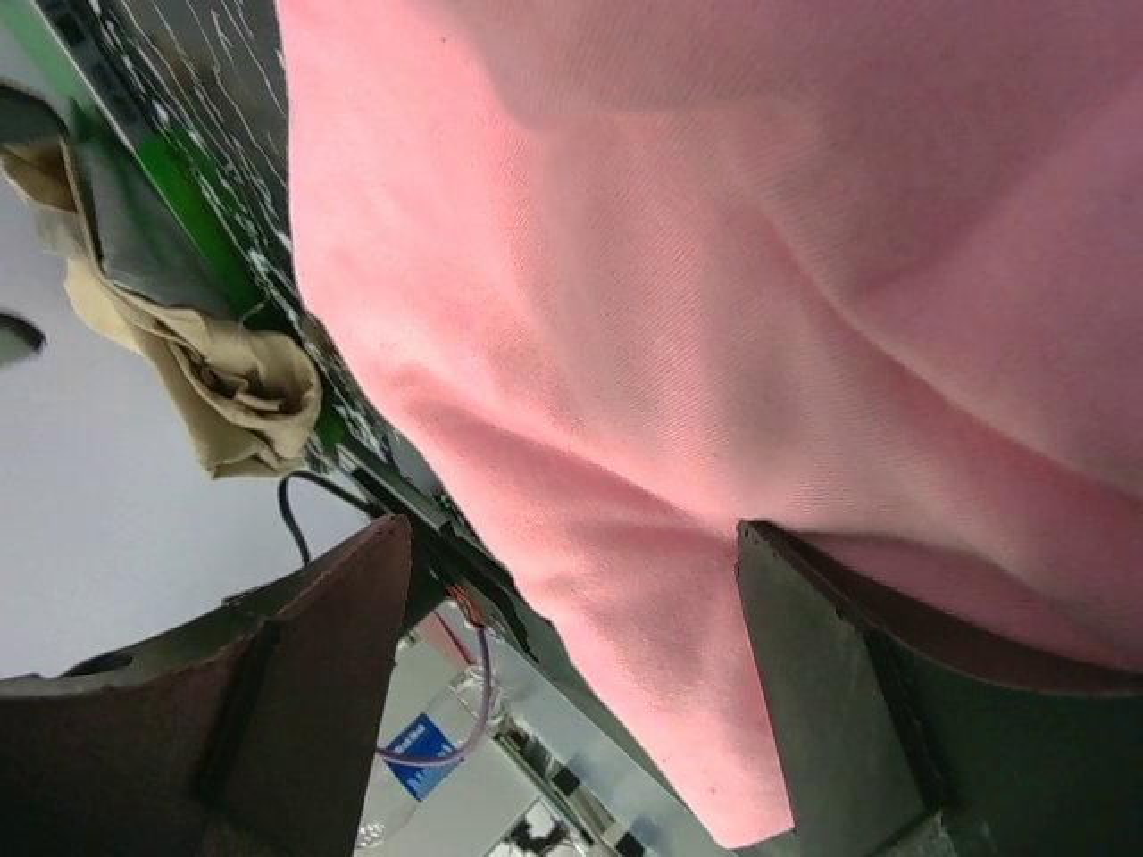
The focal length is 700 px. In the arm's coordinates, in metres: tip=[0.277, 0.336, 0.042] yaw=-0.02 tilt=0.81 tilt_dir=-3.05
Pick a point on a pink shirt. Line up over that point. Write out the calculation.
Pink shirt: at (681, 268)
Going straight down, the gripper lands at: (610, 492)
Offset right in the picture ≈ 0.004 m
Offset up in the picture ≈ 0.060 m
Picture right, in the arm's axes = (cos(yaw), sin(yaw)) = (cos(-0.02), sin(-0.02)) = (1.000, -0.020)
Picture up, in the arm's axes = (-sin(yaw), cos(yaw)) = (0.020, 1.000)
Move = offset right × picture right + offset up × picture up = 0.004 × (1.000, -0.020) + 0.060 × (0.020, 1.000) = (0.005, 0.060) m
Target = tip + move = (0.277, 0.336) + (0.005, 0.060) = (0.282, 0.396) m
Length of the move = √(0.005² + 0.060²) = 0.060 m
Already lined up (within 0.02 m)? 0.060 ≥ 0.02, so no
